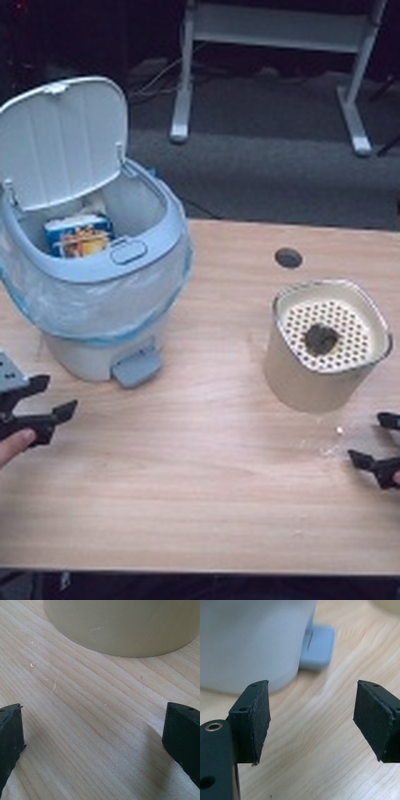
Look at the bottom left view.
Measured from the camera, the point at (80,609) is 11 cm away.
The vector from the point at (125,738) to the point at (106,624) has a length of 7 cm.
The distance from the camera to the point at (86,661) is 13 cm.
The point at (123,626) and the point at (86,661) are 3 cm apart.
